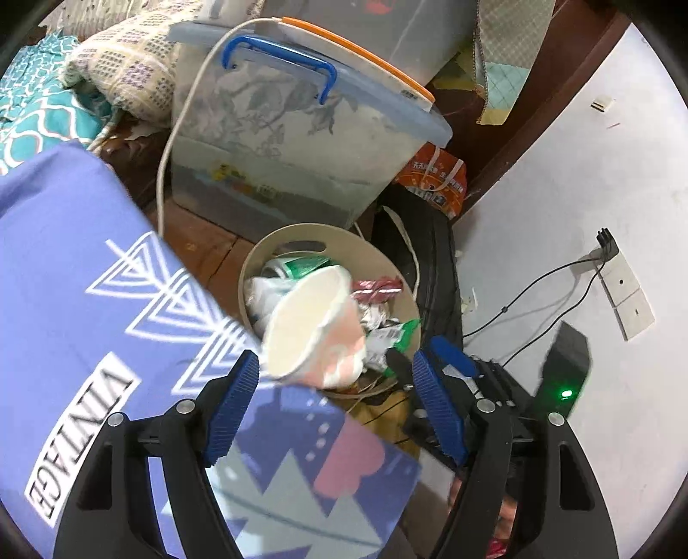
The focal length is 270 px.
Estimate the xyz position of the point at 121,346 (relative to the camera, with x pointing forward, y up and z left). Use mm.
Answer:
(146, -43, 162)

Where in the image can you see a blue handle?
(287,56)

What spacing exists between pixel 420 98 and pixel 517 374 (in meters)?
0.657

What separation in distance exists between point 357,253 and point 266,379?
0.214 m

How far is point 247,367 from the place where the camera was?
10.1cm

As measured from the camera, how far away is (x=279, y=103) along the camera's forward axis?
0.280 metres

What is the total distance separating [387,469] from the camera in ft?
0.590

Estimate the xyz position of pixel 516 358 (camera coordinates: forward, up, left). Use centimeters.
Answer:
(57.3, -18.8, -48.1)

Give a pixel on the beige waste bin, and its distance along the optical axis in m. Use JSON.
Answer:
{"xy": [358, 256], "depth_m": 0.347}

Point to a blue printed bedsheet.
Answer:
(86, 280)

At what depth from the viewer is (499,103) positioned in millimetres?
263

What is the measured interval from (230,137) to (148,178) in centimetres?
21.5

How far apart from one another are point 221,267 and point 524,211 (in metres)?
0.930

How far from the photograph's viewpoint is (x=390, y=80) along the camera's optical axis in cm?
24.4

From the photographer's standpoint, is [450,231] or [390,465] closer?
[390,465]

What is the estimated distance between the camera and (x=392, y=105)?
0.260 m

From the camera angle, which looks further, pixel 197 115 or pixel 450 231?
pixel 450 231

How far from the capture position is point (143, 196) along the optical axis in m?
0.391

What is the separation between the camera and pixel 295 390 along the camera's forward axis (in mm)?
187

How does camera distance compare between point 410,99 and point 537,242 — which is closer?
point 410,99
